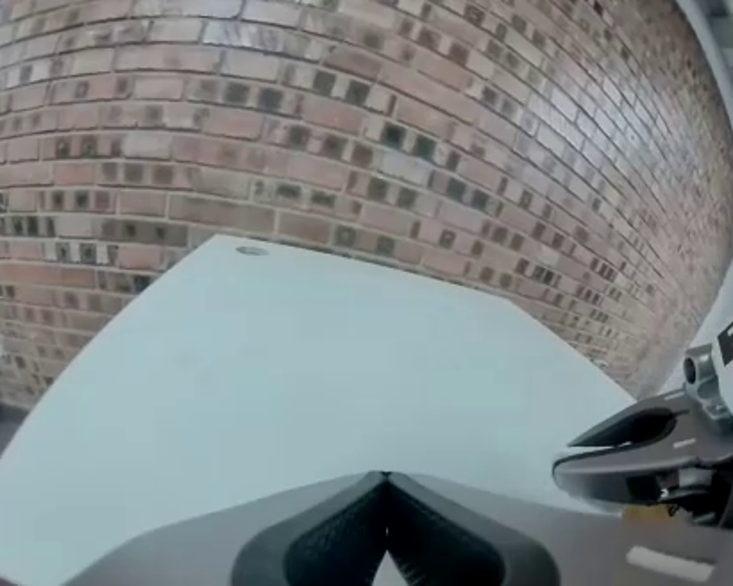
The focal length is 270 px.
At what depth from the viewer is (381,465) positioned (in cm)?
14.4

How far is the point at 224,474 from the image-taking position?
0.11 m

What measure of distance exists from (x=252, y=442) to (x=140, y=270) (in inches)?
24.12

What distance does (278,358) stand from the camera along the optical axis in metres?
0.22

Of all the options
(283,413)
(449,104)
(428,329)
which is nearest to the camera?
(283,413)

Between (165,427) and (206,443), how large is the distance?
29 millimetres

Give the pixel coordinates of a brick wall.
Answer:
[349,83]

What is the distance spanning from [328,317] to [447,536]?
272 millimetres

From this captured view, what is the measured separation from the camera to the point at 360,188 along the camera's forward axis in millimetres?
584

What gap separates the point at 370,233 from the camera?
0.63 metres

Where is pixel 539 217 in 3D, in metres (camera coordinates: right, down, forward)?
(0.496, -0.237, 0.703)

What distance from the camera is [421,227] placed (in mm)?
648

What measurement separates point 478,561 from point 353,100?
66.0cm

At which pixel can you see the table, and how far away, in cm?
(295, 368), 21.2 cm

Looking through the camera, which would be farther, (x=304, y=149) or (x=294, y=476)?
(x=304, y=149)

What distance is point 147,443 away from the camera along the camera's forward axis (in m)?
0.11

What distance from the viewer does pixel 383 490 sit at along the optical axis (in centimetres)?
8.6

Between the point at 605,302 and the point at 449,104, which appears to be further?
the point at 605,302

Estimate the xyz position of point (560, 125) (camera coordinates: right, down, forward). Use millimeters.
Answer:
(523, -488, 605)
